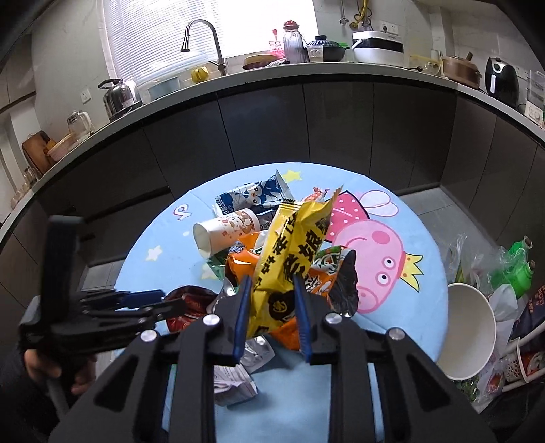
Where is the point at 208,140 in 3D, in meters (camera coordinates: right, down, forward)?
(-0.266, -0.356, 0.790)

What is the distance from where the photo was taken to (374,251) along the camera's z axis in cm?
27.6

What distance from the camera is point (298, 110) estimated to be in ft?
2.499

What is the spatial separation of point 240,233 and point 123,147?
0.848 meters

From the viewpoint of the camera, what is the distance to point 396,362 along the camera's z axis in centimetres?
5.0

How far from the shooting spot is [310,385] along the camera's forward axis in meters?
0.168

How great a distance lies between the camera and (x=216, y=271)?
257 millimetres

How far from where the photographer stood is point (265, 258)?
0.394 ft

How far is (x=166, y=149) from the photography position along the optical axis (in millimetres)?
771

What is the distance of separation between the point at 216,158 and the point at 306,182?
568 mm

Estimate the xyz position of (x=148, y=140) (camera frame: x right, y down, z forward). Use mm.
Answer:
(-531, -368, 722)

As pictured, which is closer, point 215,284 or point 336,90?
point 215,284

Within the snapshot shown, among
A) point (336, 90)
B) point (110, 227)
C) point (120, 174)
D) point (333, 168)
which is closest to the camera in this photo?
point (333, 168)

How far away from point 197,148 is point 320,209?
2.712ft

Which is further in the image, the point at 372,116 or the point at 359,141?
the point at 359,141

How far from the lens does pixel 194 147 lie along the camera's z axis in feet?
2.609

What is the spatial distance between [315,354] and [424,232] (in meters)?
0.319
